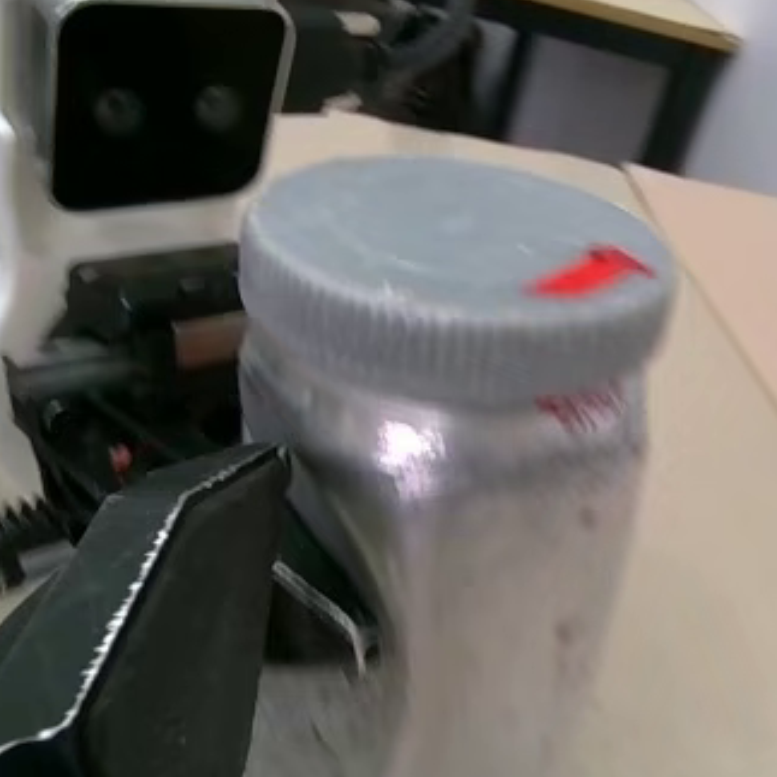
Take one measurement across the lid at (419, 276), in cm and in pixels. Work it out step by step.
Actual size ≈ 5.4 cm
Opposite edges: (240, 244), (664, 320)
Size in pixels = sqrt((664 - 240)^2 + (320 - 244)^2) = 431 px
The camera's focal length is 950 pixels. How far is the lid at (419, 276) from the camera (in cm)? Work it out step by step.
Distance from the camera = focal length * actual size / size in pixels = 950 * 5.4 / 431 = 11.9 cm
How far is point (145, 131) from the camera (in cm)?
15.6
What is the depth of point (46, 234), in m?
0.160
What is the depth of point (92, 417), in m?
0.165
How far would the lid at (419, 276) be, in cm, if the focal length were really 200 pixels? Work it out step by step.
Distance from the camera = focal length * actual size / size in pixels = 200 * 5.4 / 431 = 2.5 cm
